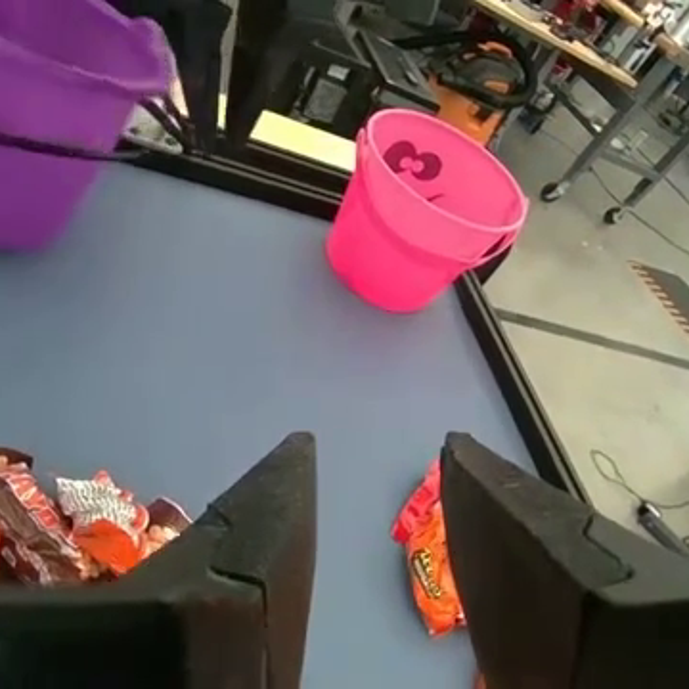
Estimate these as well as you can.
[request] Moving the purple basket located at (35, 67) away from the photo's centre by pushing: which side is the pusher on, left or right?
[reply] Right.
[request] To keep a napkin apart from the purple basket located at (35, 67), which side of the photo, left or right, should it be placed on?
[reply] Right.
